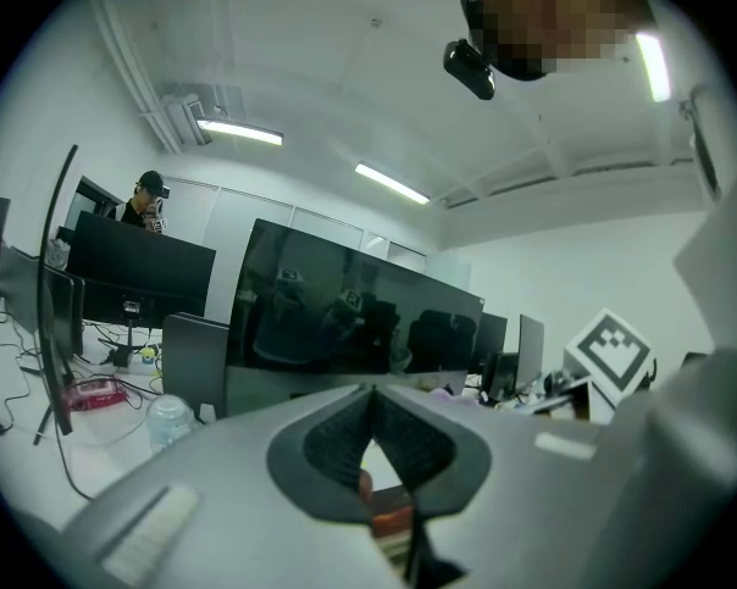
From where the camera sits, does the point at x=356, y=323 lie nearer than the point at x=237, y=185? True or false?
true
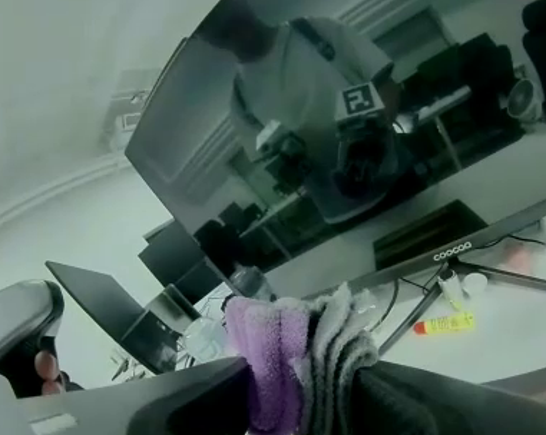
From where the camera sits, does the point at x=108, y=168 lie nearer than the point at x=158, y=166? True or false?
false
